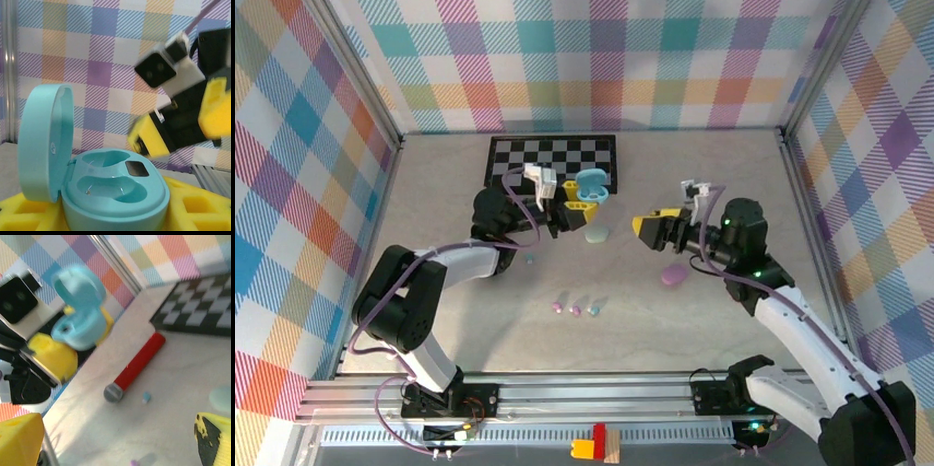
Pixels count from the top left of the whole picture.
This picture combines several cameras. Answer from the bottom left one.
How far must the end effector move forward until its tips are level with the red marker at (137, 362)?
To be level with the red marker at (137, 362), the gripper must still advance 374 millimeters.
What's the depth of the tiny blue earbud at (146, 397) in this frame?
The depth at the tiny blue earbud at (146, 397) is 440 millimeters.
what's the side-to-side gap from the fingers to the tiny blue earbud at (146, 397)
The lateral move that lines the hand up with the tiny blue earbud at (146, 397) is 69 millimeters to the right.
